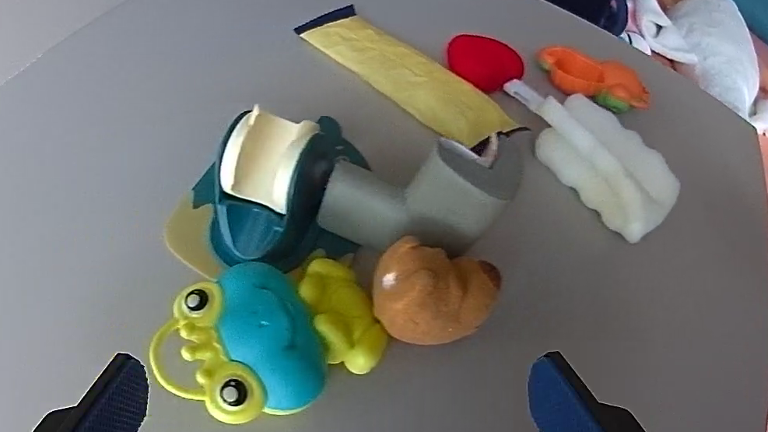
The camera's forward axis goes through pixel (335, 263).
(1) Compute the position of the frog toy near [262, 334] relative to the camera in cm. Axis convention: x right, y down, z forward.
Solution: -2.4, 3.0, 14.5
(2) so where's the red plush relative to the camera? x, y, z please, in cm, axes x right, y down, z forward.
Solution: 8.2, -10.2, 25.5
